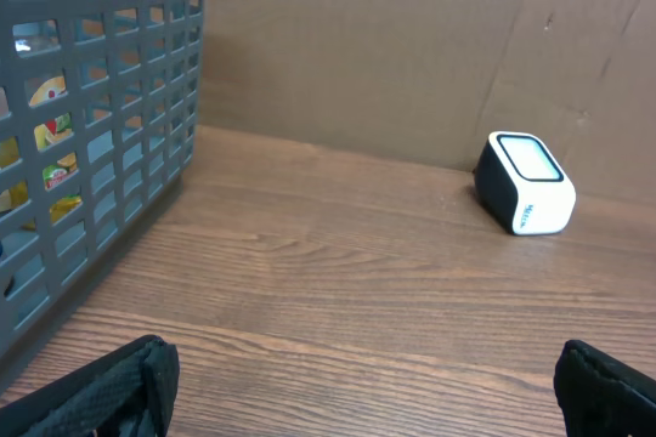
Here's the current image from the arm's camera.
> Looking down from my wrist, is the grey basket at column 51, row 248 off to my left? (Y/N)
Y
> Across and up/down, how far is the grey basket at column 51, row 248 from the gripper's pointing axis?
174 millimeters left / 40 millimeters down
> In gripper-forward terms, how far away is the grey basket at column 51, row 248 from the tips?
120 millimeters
